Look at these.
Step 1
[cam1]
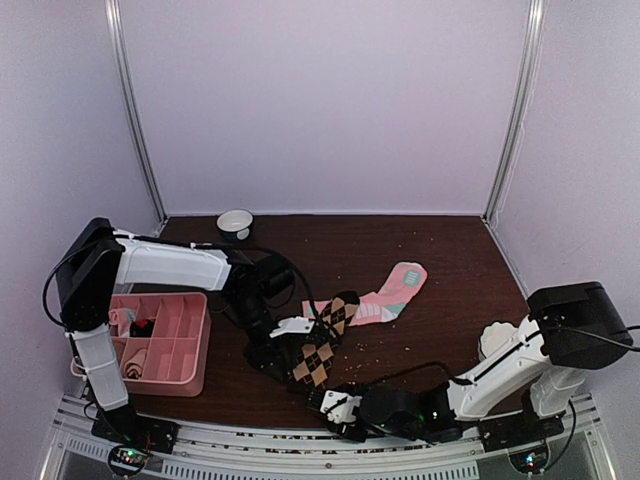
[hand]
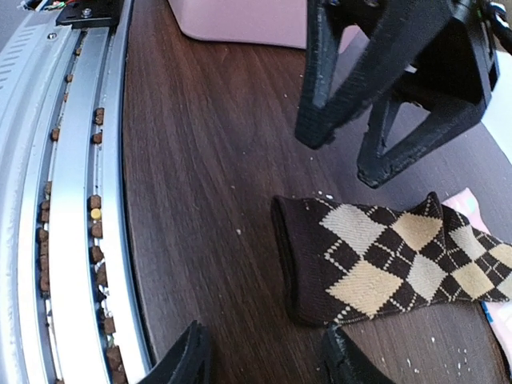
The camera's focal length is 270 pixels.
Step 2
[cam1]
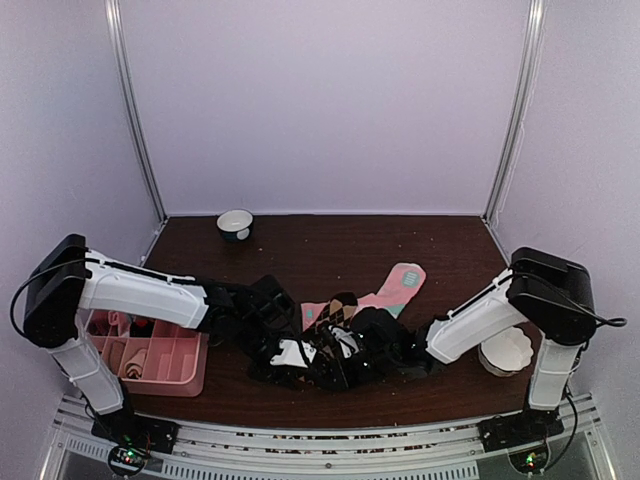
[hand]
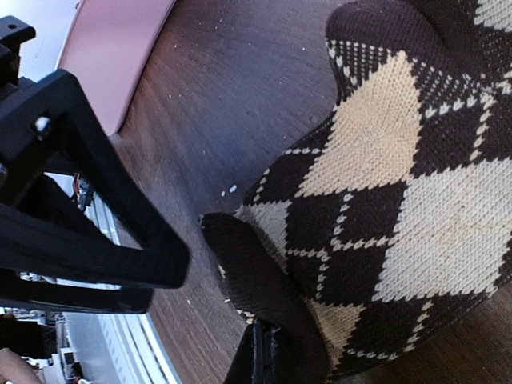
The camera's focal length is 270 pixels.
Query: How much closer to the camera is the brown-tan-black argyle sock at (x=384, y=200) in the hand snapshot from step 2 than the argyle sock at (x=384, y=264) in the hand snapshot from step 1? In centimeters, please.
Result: 8.7 centimetres.
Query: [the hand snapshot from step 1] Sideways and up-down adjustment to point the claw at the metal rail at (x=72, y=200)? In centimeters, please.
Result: 10.1 centimetres to the left, 3.4 centimetres up.
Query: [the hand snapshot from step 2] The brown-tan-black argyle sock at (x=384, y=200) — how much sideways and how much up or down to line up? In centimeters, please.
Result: 3.2 centimetres to the right, 5.7 centimetres up.
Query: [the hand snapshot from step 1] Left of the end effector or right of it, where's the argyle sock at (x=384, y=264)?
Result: Right.
